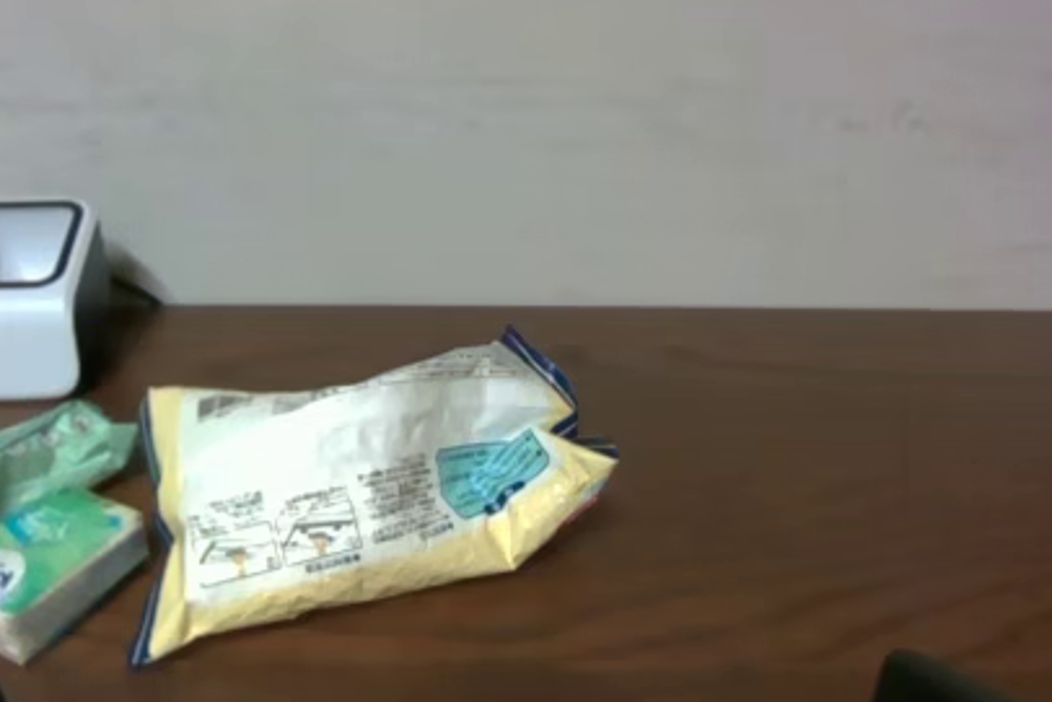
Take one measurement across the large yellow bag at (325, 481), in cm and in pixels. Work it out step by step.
Real span ≈ 17.5 cm
Opposite edges: (162, 524), (570, 418)
Span in pixels = √((570 - 162)² + (524 - 418)²) = 422 px
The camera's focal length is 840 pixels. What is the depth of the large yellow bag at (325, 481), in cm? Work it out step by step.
Distance from the camera = focal length × real span / span in pixels = 840 × 17.5 / 422 = 34.8 cm
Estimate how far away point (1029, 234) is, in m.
0.566
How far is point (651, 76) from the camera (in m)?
0.522
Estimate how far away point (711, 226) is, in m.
0.570
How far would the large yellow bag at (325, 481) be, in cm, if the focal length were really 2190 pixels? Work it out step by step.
Distance from the camera = focal length × real span / span in pixels = 2190 × 17.5 / 422 = 90.8 cm
